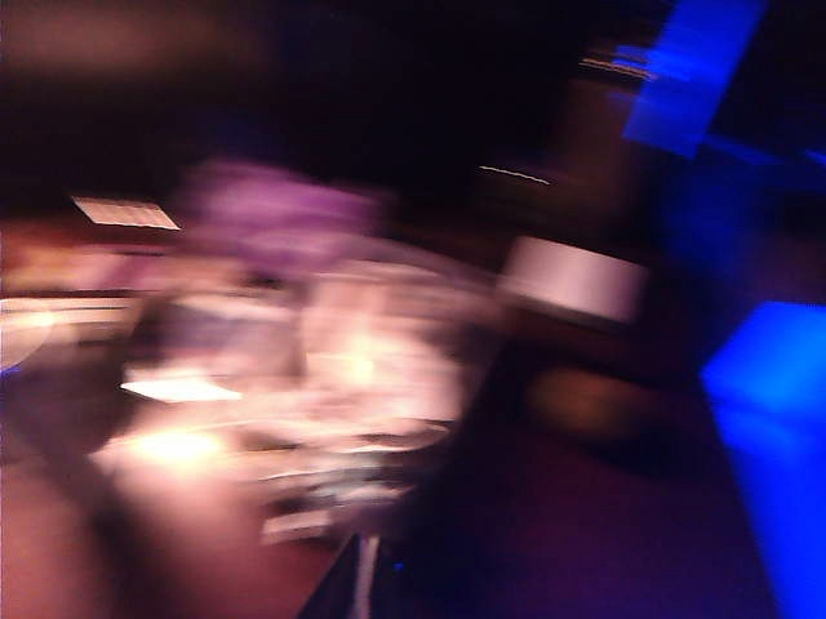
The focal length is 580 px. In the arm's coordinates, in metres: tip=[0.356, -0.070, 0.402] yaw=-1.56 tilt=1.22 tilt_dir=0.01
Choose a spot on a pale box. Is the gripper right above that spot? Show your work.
Pale box: pixel (350, 363)
Going straight down, the gripper lands: below the image
Offset right in the image ~ -0.050 m
Offset up in the image ~ 0.237 m
Image right, in the arm's axes = (cos(yaw), sin(yaw)) = (cos(-1.56), sin(-1.56)) = (0.011, -1.000)
Image up, in the arm's axes = (-sin(yaw), cos(yaw)) = (1.000, 0.011)
Move = offset right * image right + offset up * image up = -0.050 * (0.011, -1.000) + 0.237 * (1.000, 0.011) = (0.236, 0.053) m
Goal = tip + move = (0.356, -0.070) + (0.236, 0.053) = (0.592, -0.017) m
Distance to move = sqrt(0.236**2 + 0.053**2) = 0.242 m
Lined up (within 0.02 m)? 0.242 >= 0.02, so no
